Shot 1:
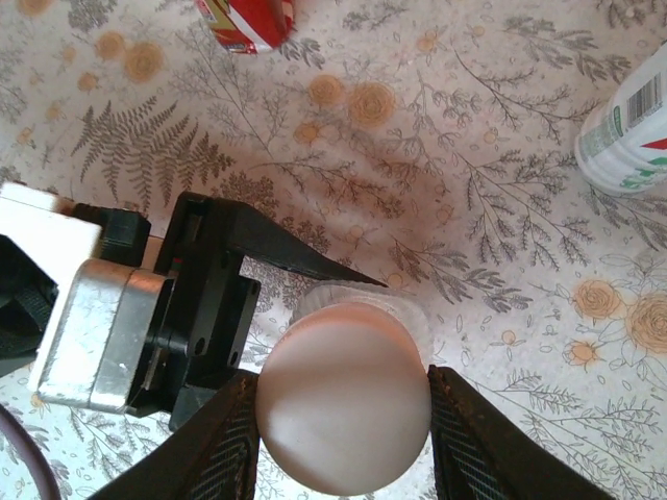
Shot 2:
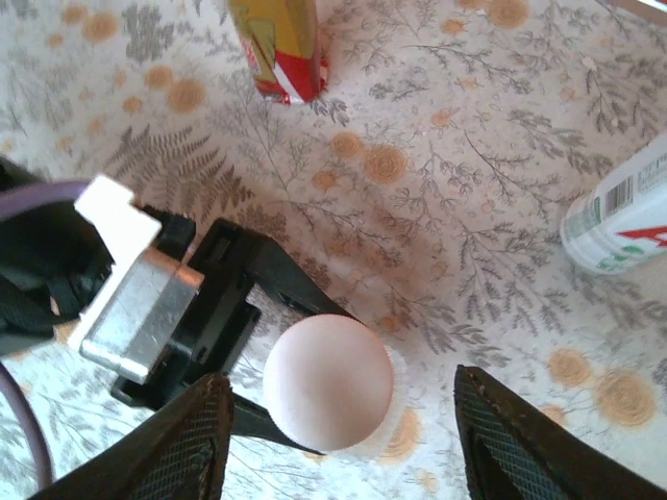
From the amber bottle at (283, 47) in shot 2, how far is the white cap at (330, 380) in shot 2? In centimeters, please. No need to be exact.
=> 28 centimeters.
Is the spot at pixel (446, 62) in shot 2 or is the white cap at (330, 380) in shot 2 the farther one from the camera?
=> The spot at pixel (446, 62) in shot 2.
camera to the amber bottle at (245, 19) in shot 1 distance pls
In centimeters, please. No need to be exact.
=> 30 centimeters.
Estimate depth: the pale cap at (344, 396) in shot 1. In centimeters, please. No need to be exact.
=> 9 centimeters.
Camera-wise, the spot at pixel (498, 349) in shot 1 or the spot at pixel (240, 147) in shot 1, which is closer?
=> The spot at pixel (498, 349) in shot 1.
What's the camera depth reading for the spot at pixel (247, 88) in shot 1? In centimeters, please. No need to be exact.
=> 35 centimeters.
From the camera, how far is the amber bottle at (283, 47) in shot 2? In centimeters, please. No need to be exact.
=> 32 centimeters.
